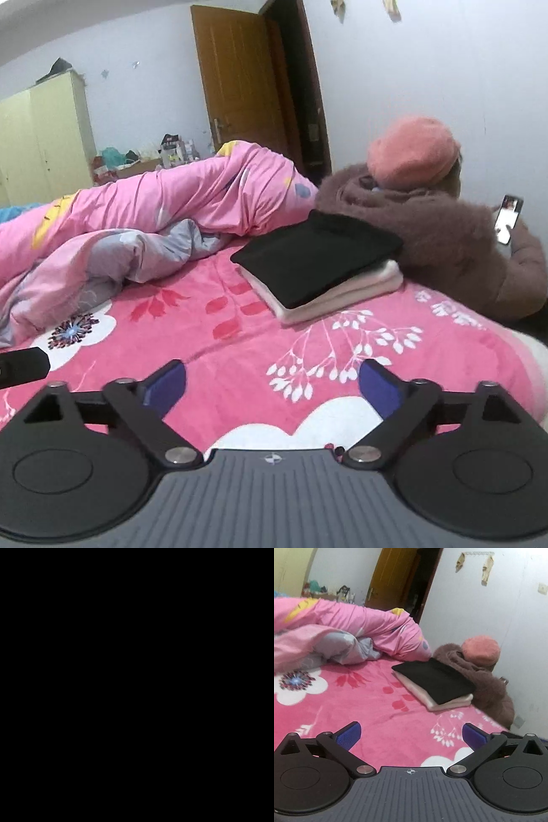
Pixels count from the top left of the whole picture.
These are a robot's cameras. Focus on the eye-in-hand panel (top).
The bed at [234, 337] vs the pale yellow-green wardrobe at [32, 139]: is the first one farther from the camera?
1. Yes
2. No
2.
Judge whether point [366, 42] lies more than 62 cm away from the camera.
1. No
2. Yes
2.
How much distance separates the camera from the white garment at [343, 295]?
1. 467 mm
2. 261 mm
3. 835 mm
1.
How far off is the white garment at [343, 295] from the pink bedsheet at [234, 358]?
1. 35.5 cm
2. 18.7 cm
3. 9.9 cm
2.
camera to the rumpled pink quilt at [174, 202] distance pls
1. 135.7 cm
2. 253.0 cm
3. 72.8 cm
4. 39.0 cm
3.
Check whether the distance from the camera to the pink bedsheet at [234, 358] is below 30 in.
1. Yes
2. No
1.
